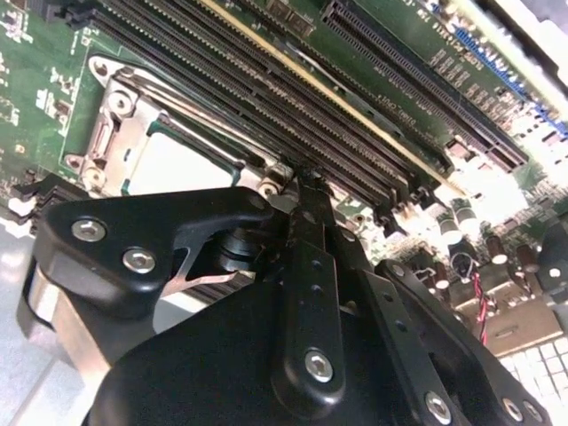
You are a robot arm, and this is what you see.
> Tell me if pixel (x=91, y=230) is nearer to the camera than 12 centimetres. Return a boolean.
True
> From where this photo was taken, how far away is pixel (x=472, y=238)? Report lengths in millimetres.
165 millimetres
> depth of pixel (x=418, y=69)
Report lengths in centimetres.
11.0 centimetres
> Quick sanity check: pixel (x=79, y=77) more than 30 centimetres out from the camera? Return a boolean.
False
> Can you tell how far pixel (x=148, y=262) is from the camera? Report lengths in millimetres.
71 millimetres
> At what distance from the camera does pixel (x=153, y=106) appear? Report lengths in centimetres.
13.8 centimetres
